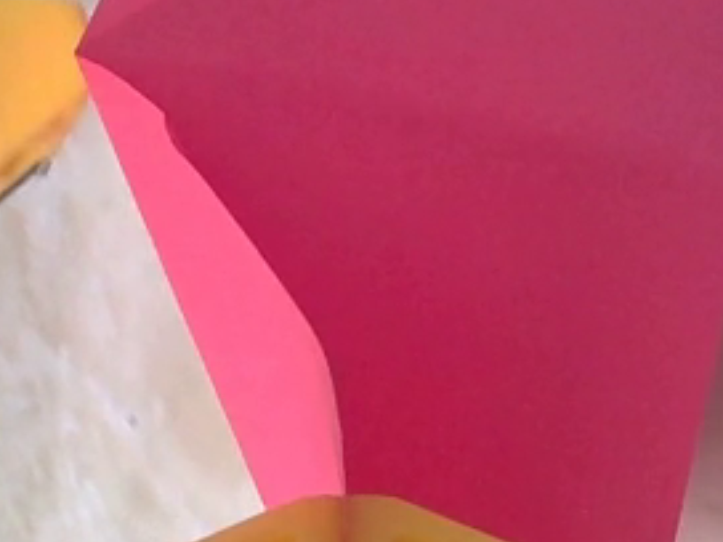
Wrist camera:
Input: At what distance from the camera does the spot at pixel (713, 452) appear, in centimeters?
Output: 17.6 cm
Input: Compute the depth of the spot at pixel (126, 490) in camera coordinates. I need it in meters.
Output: 0.321 m
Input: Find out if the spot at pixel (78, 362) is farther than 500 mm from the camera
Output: no
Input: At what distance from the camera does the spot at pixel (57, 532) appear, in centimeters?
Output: 35.8 cm
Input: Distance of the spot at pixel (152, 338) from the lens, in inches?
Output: 11.8 in
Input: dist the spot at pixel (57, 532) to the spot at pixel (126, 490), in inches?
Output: 2.1 in
